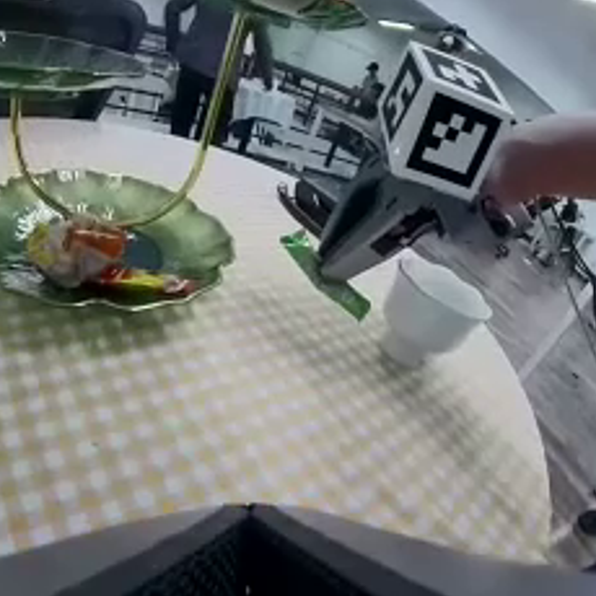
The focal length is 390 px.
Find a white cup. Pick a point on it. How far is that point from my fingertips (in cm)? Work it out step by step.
Where the fingertips would meet: at (270, 496), depth ≈ 11.0 cm
White cup: at (428, 309), depth ≈ 34.7 cm
Forward = object depth - fingertip depth = 34.7 - 11.0 = 23.7 cm
Right of the fingertips ≈ 16.6 cm
Down from the fingertips ≈ -6.1 cm
Total distance = sqrt(forward^2 + right^2 + down^2) = sqrt(23.7^2 + 16.6^2 + (-6.1)^2) = 29.6 cm
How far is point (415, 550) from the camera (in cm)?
7.5
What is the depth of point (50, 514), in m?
0.185
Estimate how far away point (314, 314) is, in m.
0.418
